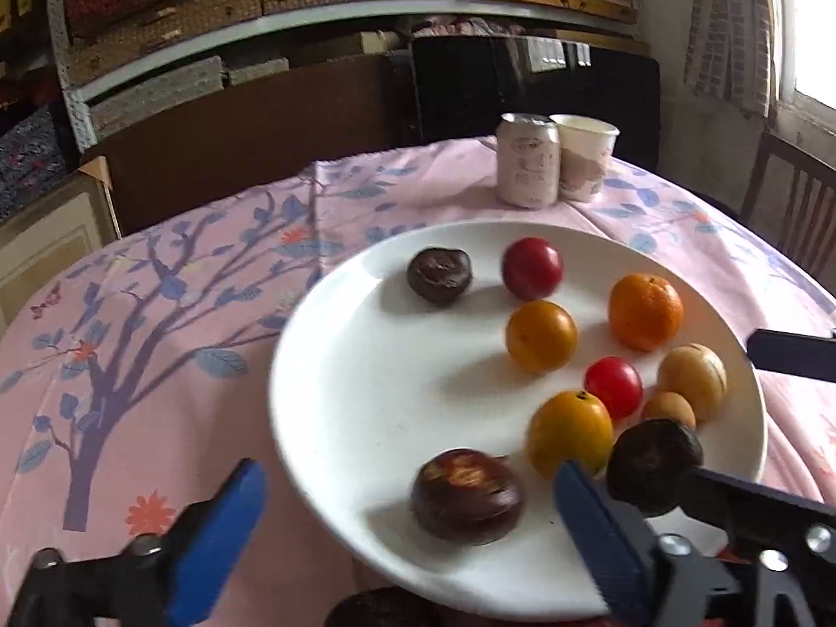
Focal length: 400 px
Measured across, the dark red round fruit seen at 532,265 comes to 3.9 centimeters.
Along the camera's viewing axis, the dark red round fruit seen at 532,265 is 22.8 centimeters out.
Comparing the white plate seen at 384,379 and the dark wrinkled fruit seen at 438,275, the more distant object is the dark wrinkled fruit.
